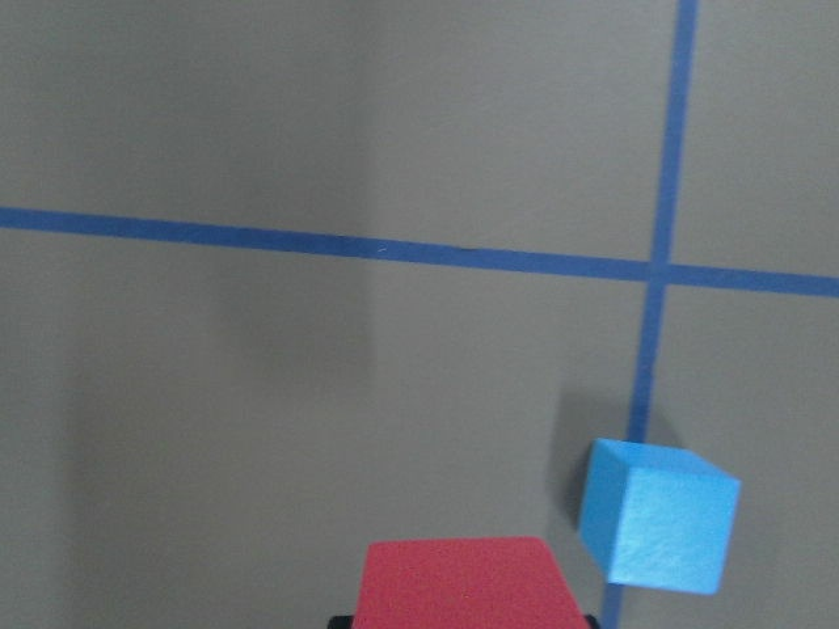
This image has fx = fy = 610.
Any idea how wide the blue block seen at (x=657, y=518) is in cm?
6.4
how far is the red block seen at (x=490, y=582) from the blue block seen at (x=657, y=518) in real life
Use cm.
14.3
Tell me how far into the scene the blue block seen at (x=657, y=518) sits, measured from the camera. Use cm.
25.8
